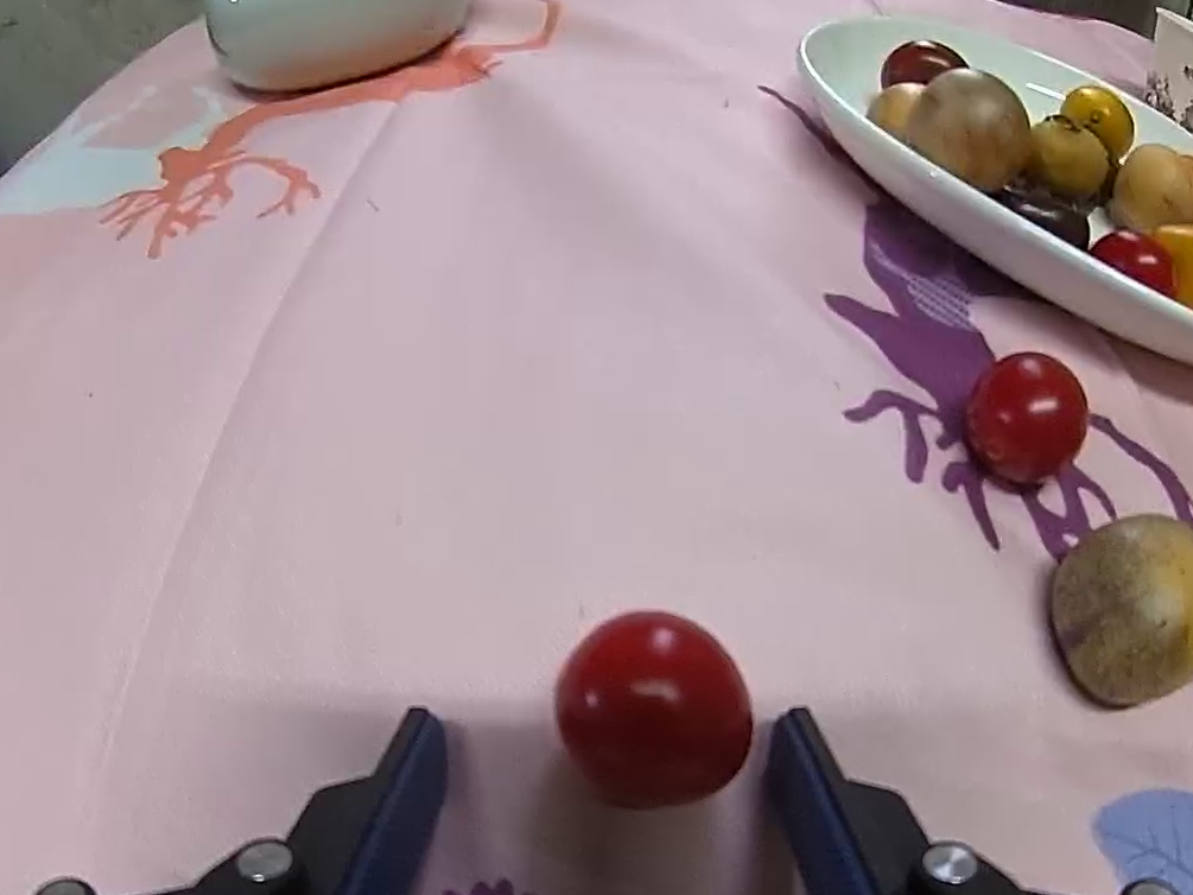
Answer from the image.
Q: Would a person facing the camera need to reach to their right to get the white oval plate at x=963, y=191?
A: no
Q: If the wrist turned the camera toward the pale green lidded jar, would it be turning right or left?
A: left
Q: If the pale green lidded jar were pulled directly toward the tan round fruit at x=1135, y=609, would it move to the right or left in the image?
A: right
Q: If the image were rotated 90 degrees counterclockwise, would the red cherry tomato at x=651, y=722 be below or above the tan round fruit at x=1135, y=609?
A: below
